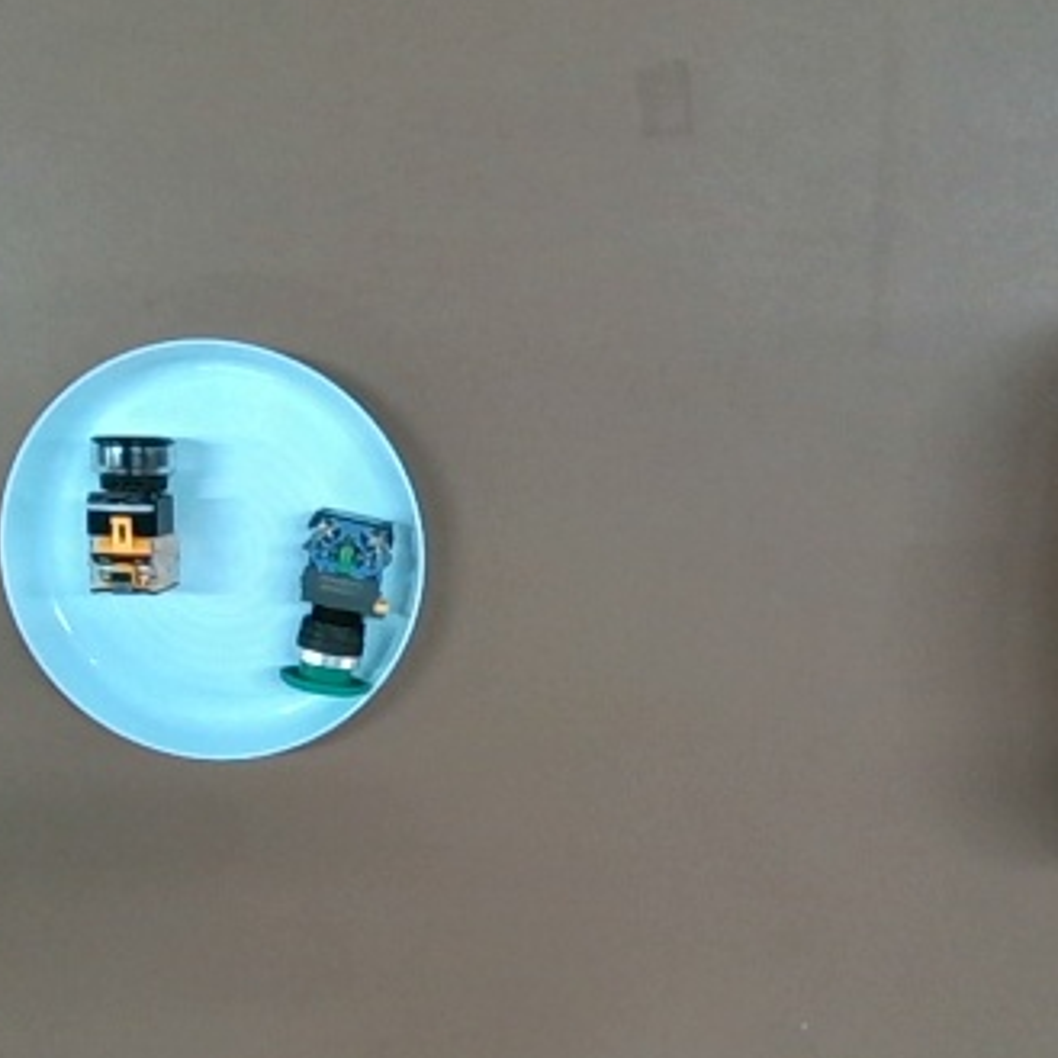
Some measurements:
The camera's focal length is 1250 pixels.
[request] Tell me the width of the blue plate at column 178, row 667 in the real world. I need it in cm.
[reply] 18.3
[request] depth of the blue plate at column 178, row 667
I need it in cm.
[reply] 56.3
